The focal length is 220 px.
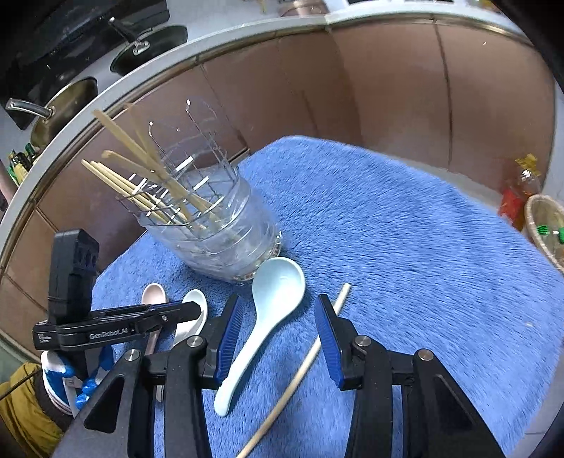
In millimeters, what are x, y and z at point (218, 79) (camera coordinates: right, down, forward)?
(-168, -457, 449)

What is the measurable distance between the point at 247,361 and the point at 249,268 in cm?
8.7

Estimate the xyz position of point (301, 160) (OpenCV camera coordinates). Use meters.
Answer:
(0.039, -0.145, 0.348)

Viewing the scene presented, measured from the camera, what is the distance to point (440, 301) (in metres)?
0.14

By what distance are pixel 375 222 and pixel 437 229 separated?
0.07m

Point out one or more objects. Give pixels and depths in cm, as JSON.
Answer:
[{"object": "worktop", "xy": [405, 247], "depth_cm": 17.9}, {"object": "blue spoon", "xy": [268, 317], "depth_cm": 18.1}]

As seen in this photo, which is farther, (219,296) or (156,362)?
(219,296)

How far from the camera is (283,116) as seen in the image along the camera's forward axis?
0.64m

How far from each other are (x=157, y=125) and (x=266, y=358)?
0.55 metres

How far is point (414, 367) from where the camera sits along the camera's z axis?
61mm

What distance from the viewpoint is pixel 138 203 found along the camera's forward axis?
196mm

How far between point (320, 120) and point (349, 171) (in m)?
0.60

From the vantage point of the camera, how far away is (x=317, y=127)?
0.74 metres

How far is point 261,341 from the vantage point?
0.557ft

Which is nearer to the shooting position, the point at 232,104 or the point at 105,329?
the point at 105,329

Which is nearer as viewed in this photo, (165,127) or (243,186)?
(243,186)

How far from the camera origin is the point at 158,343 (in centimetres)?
21.4

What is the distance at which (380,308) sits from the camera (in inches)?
6.16
